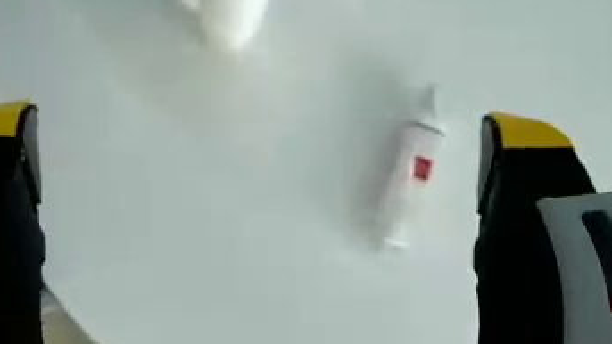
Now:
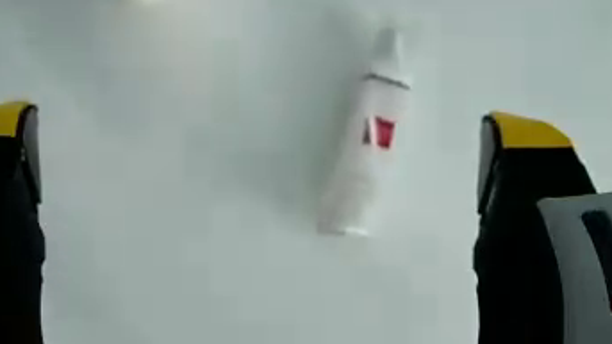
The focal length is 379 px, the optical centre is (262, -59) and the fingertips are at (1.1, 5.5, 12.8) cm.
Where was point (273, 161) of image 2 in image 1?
[333, 192]
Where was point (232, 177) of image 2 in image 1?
[298, 203]
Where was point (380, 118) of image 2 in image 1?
[420, 157]
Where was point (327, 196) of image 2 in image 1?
[376, 221]
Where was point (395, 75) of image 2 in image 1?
[433, 123]
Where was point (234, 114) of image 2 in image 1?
[303, 152]
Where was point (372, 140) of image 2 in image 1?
[412, 173]
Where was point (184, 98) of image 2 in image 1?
[259, 139]
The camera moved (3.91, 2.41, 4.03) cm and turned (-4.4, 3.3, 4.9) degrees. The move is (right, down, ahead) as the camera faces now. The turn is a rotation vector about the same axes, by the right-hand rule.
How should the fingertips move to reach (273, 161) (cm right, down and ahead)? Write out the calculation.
In image 1: (333, 192)
Lens distortion: too large to triangulate
Estimated depth ~ 17.1 cm
Right of the camera ~ 0.6 cm
Down from the camera ~ 11.3 cm
From the fingertips = (right, down, depth) - fingertips = (0.6, 11.3, 17.1) - (1.1, 5.5, 12.8) = (-0.5, 5.8, 4.3) cm
Between the fingers? no
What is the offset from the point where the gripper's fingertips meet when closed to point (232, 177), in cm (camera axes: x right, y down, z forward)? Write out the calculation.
In image 1: (298, 203)
Lens distortion: too large to triangulate
Estimated depth ~ 16.3 cm
Right of the camera ~ -1.5 cm
Down from the camera ~ 11.9 cm
From the fingertips = (right, down, depth) - fingertips = (-1.5, 11.9, 16.3) - (1.1, 5.5, 12.8) = (-2.6, 6.4, 3.5) cm
Between the fingers? no
